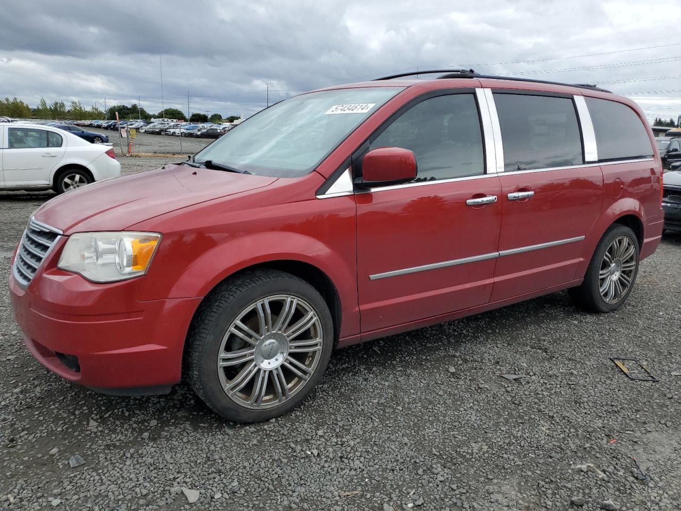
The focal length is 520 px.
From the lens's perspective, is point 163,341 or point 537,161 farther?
point 537,161

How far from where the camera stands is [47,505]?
2.08 m

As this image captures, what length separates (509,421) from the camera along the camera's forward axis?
279 cm

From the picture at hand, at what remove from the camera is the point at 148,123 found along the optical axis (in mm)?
71438

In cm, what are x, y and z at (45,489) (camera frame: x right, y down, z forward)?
(-123, 97, 218)

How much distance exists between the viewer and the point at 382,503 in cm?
217

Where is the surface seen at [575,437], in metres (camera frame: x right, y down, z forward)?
(1.20, 0.93, 2.66)

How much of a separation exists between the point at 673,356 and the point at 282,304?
2906 mm

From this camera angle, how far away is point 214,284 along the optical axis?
2.41 meters

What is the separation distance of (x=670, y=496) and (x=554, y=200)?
2.00 meters

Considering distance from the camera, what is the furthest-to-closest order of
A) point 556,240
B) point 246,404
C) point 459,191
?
1. point 556,240
2. point 459,191
3. point 246,404

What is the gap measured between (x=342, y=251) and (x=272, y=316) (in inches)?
19.7

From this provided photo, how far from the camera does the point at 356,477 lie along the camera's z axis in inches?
91.6

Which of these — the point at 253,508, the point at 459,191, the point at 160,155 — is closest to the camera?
the point at 253,508

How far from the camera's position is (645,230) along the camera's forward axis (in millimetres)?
4602

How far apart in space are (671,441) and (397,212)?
1832mm

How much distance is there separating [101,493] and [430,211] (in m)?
2.14

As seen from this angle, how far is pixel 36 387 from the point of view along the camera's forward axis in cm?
296

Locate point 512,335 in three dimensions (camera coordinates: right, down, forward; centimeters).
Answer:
(130, 60, 397)

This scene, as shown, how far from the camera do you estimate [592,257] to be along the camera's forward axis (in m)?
4.22

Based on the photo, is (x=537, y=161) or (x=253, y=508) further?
(x=537, y=161)

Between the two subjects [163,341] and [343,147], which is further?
[343,147]

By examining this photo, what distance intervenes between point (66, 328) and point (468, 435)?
1.98 meters
